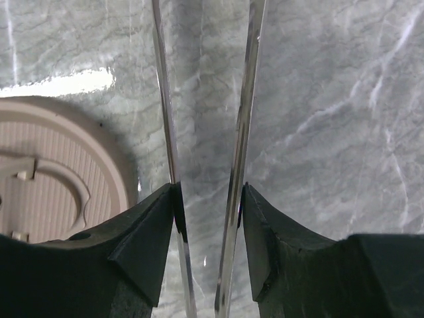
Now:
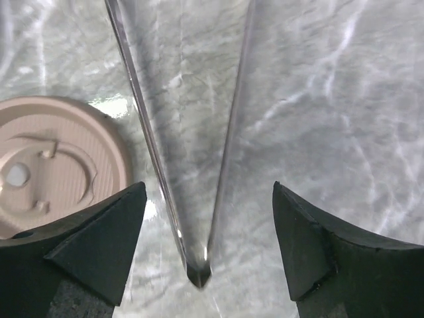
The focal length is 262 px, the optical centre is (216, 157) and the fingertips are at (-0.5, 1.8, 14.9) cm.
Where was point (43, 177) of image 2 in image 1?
[20, 204]
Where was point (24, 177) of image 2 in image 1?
out of view
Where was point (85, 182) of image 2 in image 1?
[75, 207]
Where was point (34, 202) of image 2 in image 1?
[9, 233]
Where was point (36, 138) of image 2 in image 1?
[8, 153]
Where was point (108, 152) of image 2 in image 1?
[104, 169]
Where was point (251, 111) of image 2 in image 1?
[281, 123]
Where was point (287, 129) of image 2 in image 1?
[320, 145]
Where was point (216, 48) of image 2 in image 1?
[246, 41]
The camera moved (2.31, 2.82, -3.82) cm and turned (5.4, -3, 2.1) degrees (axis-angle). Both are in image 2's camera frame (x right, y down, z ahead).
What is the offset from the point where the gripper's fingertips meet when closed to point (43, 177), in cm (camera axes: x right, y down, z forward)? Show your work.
Same point in image 1: (20, 204)
Lens distortion: small
Without the rotation = (20, 204) rotated by (-5.4, 3, -2.1) degrees = (39, 235)
Disparity in y = 235 - 177 = 58 px
Pixels from centre = 235 - 157 = 78 px
Depth = (focal length * move down - pixels from centre * move ahead) / disparity = (262 * 2.82 - 78 * (-3.82)) / 58 = (738.84 - (-297.96)) / 58 = 1036.8 / 58 = 17.9 cm
Right of the camera: about -12.0 cm
Down from the camera: about 1.4 cm
Offset = (right, down, depth) - fingertips = (-12.0, 1.4, 17.9) - (-0.5, 1.8, 14.9) = (-11.5, -0.4, 3.0) cm
Would the fingertips close on that exact spot? no
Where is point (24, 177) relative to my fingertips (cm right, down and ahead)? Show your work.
Same point in image 1: out of view, so can't triangulate
Estimated depth: about 18.1 cm
Right of the camera: about -13.5 cm
Down from the camera: about 1.4 cm
Offset = (right, down, depth) - fingertips = (-13.5, 1.4, 18.1) - (-0.5, 1.8, 14.9) = (-13.0, -0.4, 3.2) cm
Would the fingertips close on that exact spot? no
